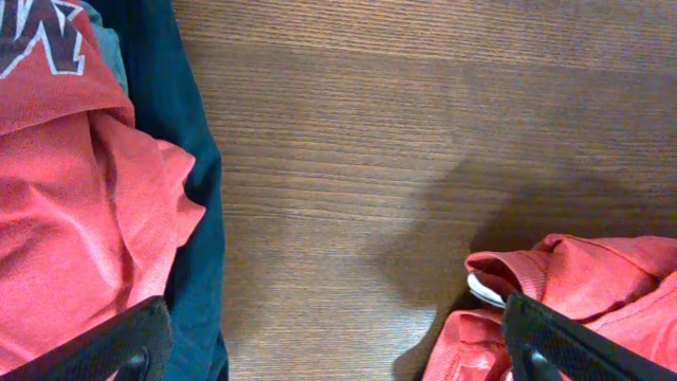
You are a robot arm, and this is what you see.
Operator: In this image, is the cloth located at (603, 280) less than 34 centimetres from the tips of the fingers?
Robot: Yes
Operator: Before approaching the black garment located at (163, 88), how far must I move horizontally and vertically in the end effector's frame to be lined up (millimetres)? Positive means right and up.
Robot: (-87, 43)
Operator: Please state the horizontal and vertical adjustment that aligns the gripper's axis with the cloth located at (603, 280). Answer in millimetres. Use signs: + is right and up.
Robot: (141, -50)
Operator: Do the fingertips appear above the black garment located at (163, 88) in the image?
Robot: No
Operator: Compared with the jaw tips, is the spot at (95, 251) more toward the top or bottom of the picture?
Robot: Top
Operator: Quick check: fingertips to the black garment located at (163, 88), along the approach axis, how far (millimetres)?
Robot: 103
